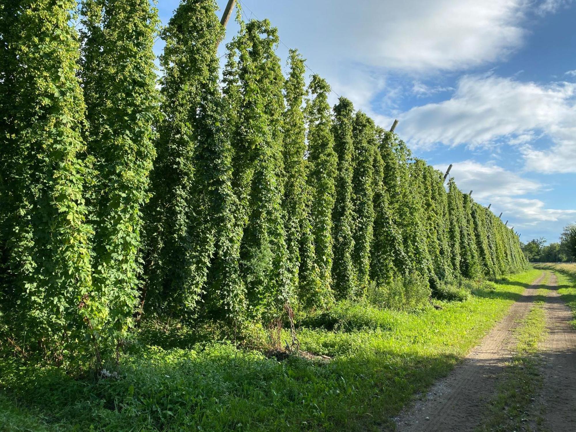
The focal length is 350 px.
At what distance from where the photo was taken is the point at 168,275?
31.1 feet

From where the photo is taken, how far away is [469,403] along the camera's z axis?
6.15 m

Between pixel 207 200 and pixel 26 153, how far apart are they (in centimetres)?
447

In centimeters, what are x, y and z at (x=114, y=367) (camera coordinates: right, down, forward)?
(-302, 263, 614)

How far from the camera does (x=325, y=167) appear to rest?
569 inches

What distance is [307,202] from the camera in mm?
13266

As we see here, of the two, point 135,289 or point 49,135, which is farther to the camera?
point 135,289

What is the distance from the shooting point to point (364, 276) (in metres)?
16.2

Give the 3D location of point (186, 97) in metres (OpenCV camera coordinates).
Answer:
(-2.79, -3.28, 9.73)

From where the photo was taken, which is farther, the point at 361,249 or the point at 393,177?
the point at 393,177

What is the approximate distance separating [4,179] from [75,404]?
4292 millimetres

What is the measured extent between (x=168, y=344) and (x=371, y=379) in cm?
569

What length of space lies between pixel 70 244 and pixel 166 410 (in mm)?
3071

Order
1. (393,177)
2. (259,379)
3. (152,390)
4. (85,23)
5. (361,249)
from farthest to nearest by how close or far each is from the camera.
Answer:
(393,177) > (361,249) > (85,23) > (259,379) > (152,390)

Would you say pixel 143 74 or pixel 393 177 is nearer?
pixel 143 74

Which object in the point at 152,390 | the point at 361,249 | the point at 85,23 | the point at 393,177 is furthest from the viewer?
the point at 393,177

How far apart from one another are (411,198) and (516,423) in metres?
16.5

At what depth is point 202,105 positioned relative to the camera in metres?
10.1

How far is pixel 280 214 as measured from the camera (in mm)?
10844

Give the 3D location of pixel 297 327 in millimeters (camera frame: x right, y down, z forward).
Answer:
(348, 4267, 13531)

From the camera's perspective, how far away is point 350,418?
5.48m

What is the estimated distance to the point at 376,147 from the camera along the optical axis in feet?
62.4

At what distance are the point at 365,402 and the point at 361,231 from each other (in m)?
11.0
